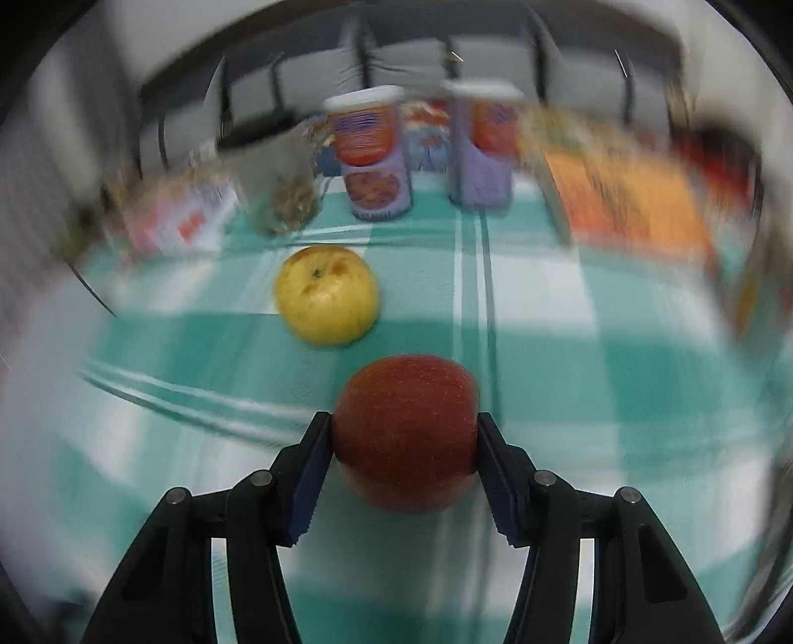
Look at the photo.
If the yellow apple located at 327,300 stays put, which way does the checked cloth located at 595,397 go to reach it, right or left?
Left.
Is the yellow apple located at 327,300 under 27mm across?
No.
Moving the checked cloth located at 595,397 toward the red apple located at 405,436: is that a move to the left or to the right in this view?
Left.
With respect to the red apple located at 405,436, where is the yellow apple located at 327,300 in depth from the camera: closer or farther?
Farther.
